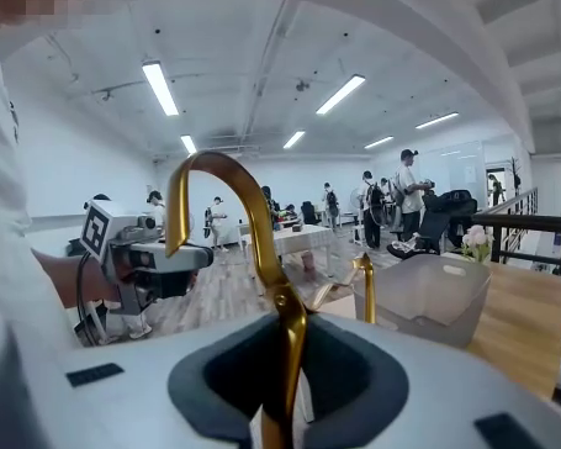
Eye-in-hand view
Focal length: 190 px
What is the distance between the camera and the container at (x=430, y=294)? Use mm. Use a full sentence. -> From the lens, the container at (x=430, y=294) is about 501 mm away.
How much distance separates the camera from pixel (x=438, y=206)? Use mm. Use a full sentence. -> Pixel (x=438, y=206) appears at a camera distance of 2001 mm.
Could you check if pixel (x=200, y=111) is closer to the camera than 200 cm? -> no
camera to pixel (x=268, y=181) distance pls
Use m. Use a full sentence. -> Relative to the camera, pixel (x=268, y=181) sits at a depth of 5.620 m.
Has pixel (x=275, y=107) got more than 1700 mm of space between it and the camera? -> yes
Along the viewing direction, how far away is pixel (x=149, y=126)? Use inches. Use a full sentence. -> From the viewpoint of this photo, pixel (x=149, y=126) is 133.3 in away.
